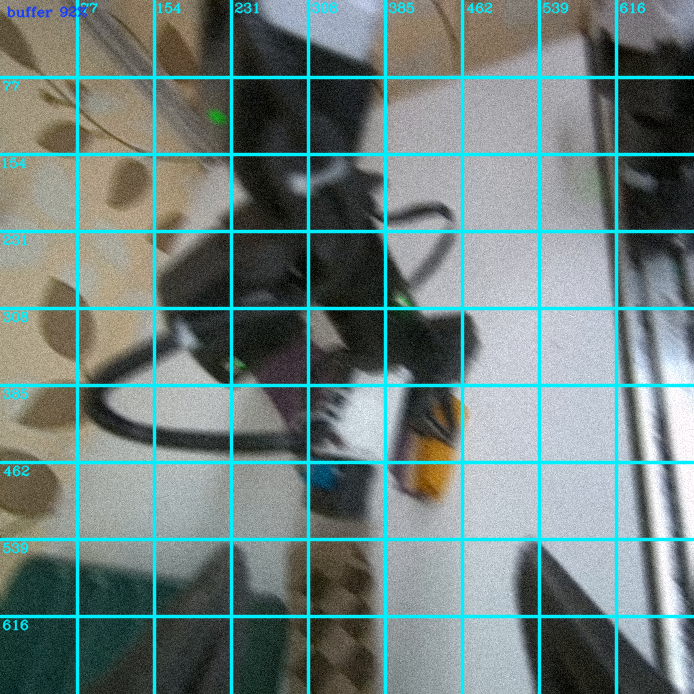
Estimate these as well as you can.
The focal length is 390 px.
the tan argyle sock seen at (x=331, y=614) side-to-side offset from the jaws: Left: 4 cm
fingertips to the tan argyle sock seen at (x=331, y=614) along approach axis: 14 cm
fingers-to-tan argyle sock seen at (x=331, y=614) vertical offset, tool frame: Down: 24 cm
